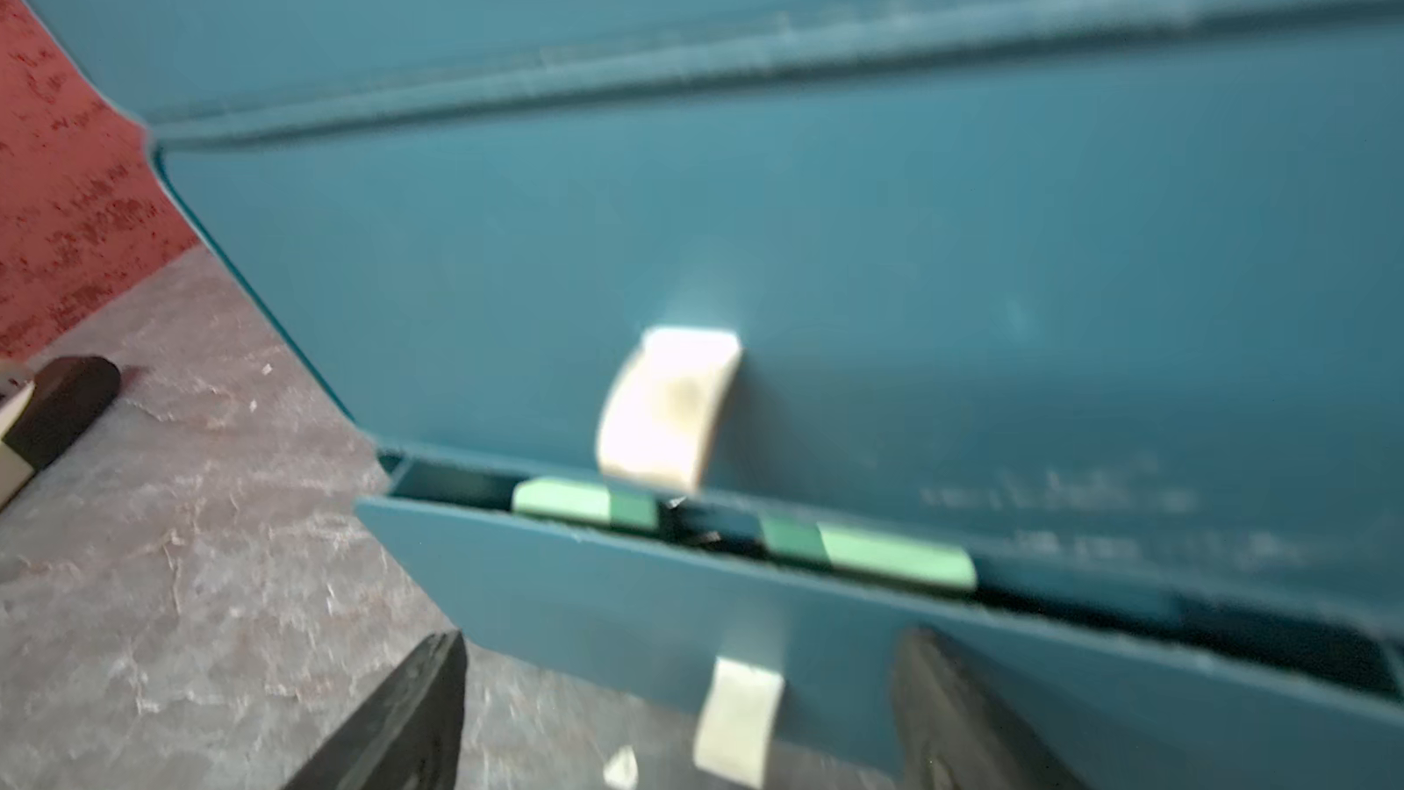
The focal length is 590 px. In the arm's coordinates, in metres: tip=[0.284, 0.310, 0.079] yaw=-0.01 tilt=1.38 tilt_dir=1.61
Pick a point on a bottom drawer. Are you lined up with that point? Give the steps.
Bottom drawer: at (1238, 755)
Going straight down, the gripper lands at: (714, 745)
Offset right in the image ≈ 0.078 m
Offset up in the image ≈ -0.011 m
Image right, in the arm's axes = (cos(yaw), sin(yaw)) = (cos(-0.01), sin(-0.01)) = (1.000, -0.010)
Image up, in the arm's axes = (-sin(yaw), cos(yaw)) = (0.010, 1.000)
Move = offset right × image right + offset up × image up = 0.078 × (1.000, -0.010) + (-0.011) × (0.010, 1.000) = (0.078, -0.012) m
Goal = tip + move = (0.284, 0.310) + (0.078, -0.012) = (0.362, 0.298) m
Length of the move = √(0.078² + (-0.012)²) = 0.079 m
Lined up (within 0.02 m)? 0.079 ≥ 0.02, so no
